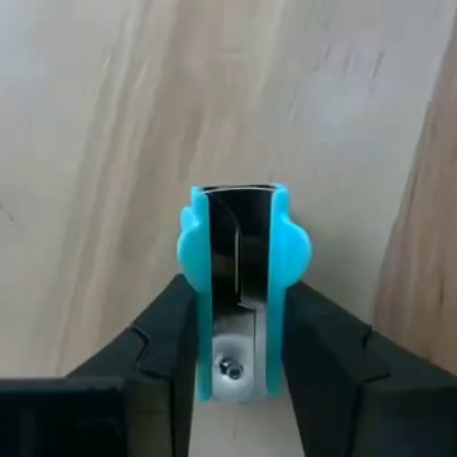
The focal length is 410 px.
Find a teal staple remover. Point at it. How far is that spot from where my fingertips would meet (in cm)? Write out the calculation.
Where the fingertips would meet: pixel (237, 303), depth ≈ 11.0 cm
Teal staple remover: pixel (243, 246), depth ≈ 9.3 cm
Forward = object depth - fingertip depth = 9.3 - 11.0 = -1.7 cm
Right of the fingertips ≈ 0.0 cm
Down from the fingertips ≈ -1.6 cm
Total distance = sqrt(forward^2 + right^2 + down^2) = sqrt((-1.7)^2 + 0.0^2 + (-1.6)^2) = 2.3 cm
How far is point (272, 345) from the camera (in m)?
0.097
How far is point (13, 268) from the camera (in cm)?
11.7
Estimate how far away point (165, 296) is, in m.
0.092
